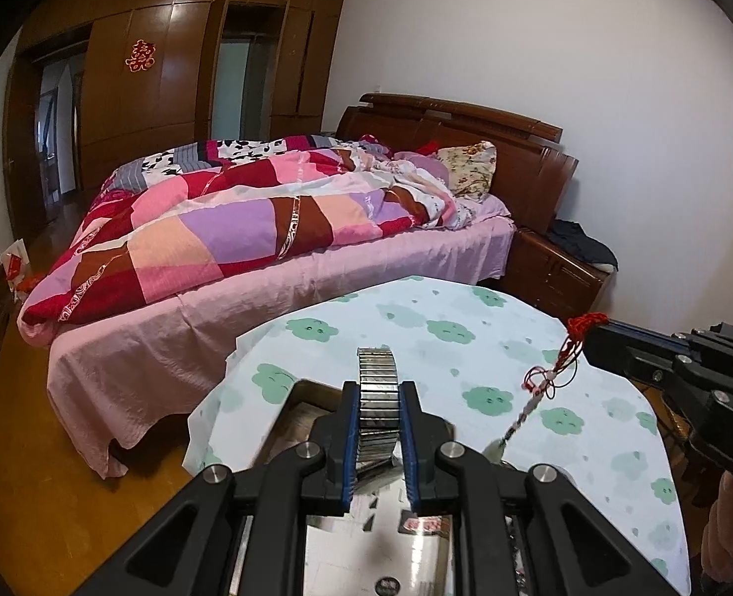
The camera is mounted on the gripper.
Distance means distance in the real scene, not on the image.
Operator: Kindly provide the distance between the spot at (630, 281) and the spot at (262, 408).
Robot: 180.2 cm
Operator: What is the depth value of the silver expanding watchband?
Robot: 12.0 cm
